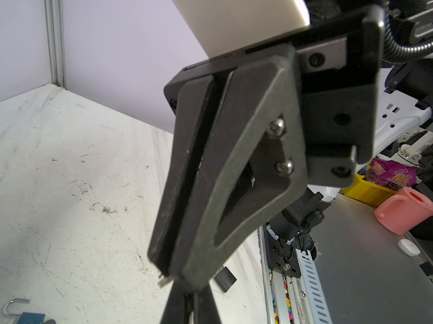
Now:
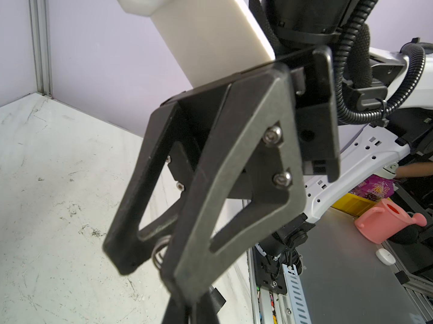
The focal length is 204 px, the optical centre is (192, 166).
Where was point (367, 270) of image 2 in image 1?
[388, 260]
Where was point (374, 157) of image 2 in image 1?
[392, 125]
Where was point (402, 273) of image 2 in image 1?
[427, 264]
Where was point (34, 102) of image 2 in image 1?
[49, 92]
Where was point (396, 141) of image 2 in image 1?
[417, 105]
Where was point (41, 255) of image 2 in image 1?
[53, 227]
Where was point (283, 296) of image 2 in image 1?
[297, 279]
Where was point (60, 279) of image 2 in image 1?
[72, 249]
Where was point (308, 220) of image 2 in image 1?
[324, 199]
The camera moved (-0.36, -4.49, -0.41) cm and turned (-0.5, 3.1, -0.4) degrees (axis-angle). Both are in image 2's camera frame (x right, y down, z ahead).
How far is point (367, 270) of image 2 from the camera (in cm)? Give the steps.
Same point in image 1: (388, 260)
Lens distortion: small, but non-square pixels can throw off triangulation
Estimated depth ≈ 59.5 cm
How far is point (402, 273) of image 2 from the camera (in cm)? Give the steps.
Same point in image 1: (427, 264)
Lens distortion: small, but non-square pixels can throw off triangulation
Estimated depth ≈ 61.1 cm
